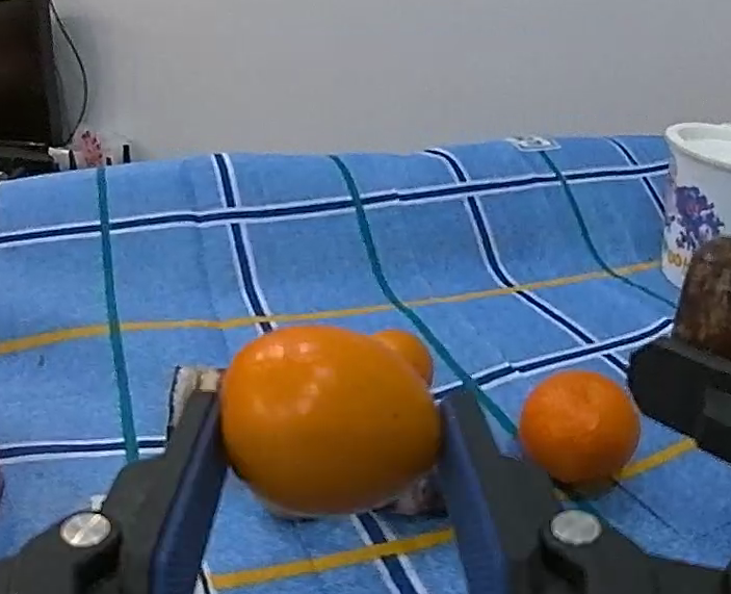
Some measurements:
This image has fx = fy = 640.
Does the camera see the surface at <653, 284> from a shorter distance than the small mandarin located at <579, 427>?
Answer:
No.
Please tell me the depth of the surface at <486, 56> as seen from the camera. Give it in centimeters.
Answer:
~125.2 centimeters.
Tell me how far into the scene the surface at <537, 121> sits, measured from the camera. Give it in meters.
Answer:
~1.275 meters.
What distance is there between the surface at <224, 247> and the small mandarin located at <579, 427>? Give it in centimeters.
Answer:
~22.6 centimeters.
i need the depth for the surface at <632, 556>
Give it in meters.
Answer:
~0.074 meters.
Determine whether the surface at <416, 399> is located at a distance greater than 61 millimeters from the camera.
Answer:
Yes.
